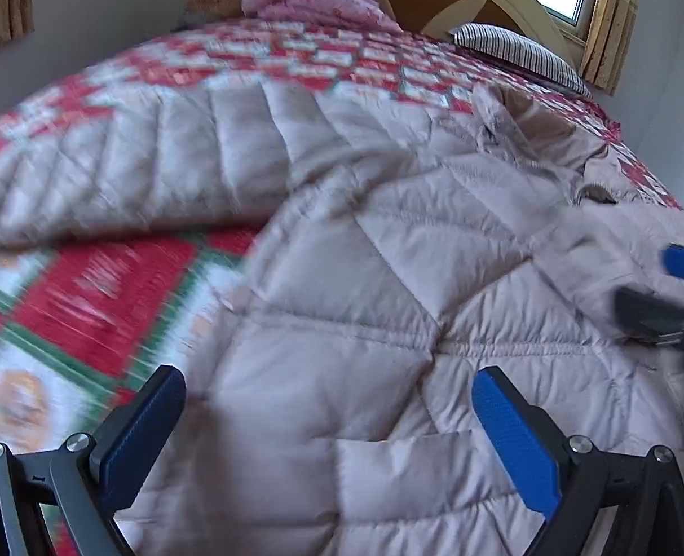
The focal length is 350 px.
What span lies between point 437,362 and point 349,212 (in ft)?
0.30

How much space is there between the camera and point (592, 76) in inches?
46.60

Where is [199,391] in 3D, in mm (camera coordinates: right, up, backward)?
(-51, -42, -114)

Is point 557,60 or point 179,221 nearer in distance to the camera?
point 179,221

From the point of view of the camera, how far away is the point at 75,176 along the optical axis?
0.601 ft

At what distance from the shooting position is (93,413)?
10.9cm

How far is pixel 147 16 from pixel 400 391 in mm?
2182

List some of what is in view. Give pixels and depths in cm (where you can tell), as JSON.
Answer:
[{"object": "beige puffer coat", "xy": [380, 331]}, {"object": "bed", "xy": [59, 286], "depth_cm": 14.7}]

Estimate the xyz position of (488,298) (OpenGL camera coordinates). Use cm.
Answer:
(7.1, -1.0, -15.9)

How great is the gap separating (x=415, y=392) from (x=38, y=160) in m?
0.32

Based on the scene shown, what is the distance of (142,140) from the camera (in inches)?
8.20

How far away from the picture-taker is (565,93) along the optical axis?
3.451ft

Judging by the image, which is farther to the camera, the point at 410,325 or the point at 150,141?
the point at 150,141

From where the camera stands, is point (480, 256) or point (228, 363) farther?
point (480, 256)

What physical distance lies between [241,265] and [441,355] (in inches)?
4.30

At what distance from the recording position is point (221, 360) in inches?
4.94

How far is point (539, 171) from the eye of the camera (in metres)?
0.30

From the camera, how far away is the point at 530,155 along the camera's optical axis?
30.6cm
